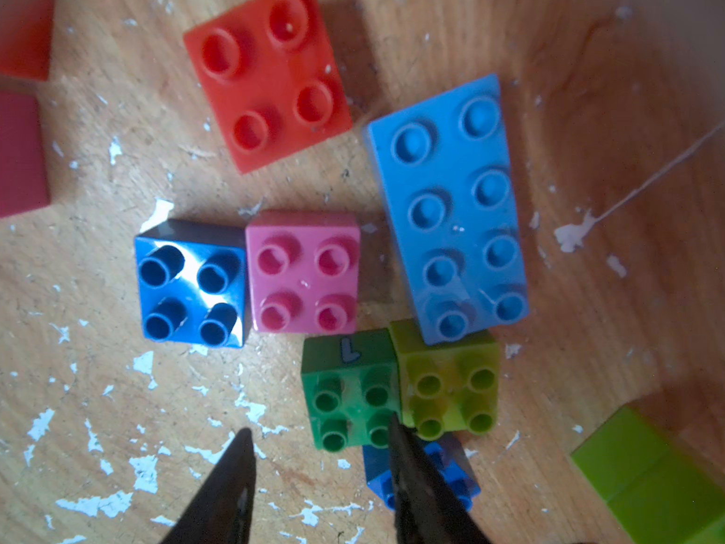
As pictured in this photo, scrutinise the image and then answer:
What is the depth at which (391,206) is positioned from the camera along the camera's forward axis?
0.085 meters

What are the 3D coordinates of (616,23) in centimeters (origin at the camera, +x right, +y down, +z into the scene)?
(6.8, -6.3, 9.4)

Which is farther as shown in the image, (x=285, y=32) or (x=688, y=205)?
(x=688, y=205)

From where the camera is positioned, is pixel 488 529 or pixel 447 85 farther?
pixel 488 529

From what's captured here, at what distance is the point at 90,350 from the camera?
0.364 feet

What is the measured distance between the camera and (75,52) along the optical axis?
80 mm

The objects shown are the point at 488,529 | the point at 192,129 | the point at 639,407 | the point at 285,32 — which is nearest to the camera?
the point at 285,32

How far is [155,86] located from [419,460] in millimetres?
121

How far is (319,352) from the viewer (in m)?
0.109

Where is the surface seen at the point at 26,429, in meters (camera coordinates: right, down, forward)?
(-0.146, 0.064, 0.121)

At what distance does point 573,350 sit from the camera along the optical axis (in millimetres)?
130

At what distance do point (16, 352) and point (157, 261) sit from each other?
92mm

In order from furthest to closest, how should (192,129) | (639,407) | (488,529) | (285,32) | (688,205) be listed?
(488,529)
(639,407)
(688,205)
(192,129)
(285,32)

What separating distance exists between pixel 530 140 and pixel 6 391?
0.215 meters

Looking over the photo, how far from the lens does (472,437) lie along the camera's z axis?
14.2 centimetres

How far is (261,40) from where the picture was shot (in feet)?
0.225

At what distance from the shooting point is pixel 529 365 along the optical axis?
131 millimetres

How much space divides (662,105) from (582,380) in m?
0.091

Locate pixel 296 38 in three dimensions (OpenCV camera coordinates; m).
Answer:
(-0.015, -0.047, 0.066)

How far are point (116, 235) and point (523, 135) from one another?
0.135m

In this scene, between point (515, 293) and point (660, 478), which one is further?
point (660, 478)

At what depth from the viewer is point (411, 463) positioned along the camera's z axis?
82 millimetres

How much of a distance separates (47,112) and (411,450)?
14.0 centimetres
